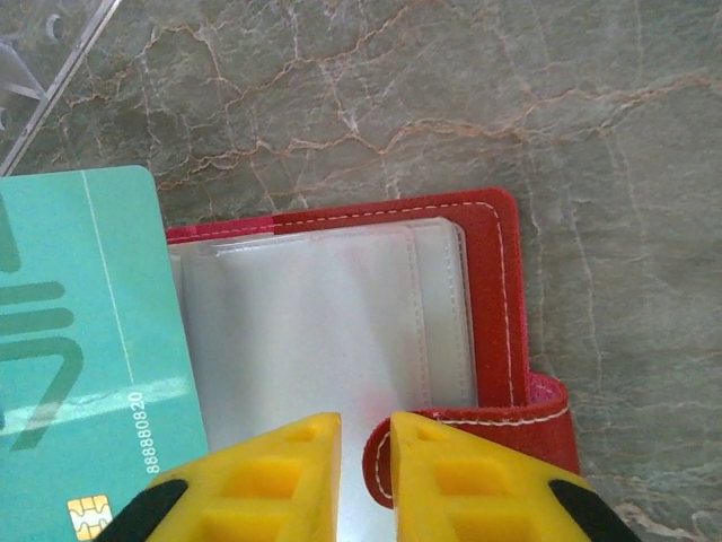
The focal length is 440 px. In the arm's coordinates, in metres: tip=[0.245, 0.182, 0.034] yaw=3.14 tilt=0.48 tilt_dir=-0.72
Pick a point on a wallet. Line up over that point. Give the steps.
Wallet: at (367, 311)
Spot straight below the gripper: (367, 433)
Gap right in the picture ≈ -0.003 m
Gap up in the picture ≈ 0.024 m
Picture right, in the arm's axes = (cos(yaw), sin(yaw)) = (cos(3.14), sin(3.14)) = (-1.000, 0.002)
Picture up, in the arm's axes = (-sin(yaw), cos(yaw)) = (-0.002, -1.000)
Move = gap right * picture right + gap up * picture up = -0.003 * (-1.000, 0.002) + 0.024 * (-0.002, -1.000) = (0.003, -0.024) m
Target = tip + move = (0.245, 0.182) + (0.003, -0.024) = (0.248, 0.158) m
Length of the move = sqrt(0.003^2 + (-0.024)^2) = 0.024 m
Lined up to begin with (within 0.02 m)? 0.024 >= 0.02, so no
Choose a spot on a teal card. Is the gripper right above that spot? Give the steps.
Teal card: at (98, 400)
Spot straight below the gripper: (367, 433)
Gap right in the picture ≈ -0.049 m
Gap up in the picture ≈ 0.009 m
Picture right, in the arm's axes = (cos(yaw), sin(yaw)) = (cos(3.14), sin(3.14)) = (-1.000, 0.002)
Picture up, in the arm's axes = (-sin(yaw), cos(yaw)) = (-0.002, -1.000)
Move = gap right * picture right + gap up * picture up = -0.049 * (-1.000, 0.002) + 0.009 * (-0.002, -1.000) = (0.049, -0.009) m
Target = tip + move = (0.245, 0.182) + (0.049, -0.009) = (0.294, 0.173) m
Length of the move = sqrt(0.049^2 + (-0.009)^2) = 0.050 m
Lined up (within 0.02 m)? 0.050 >= 0.02, so no
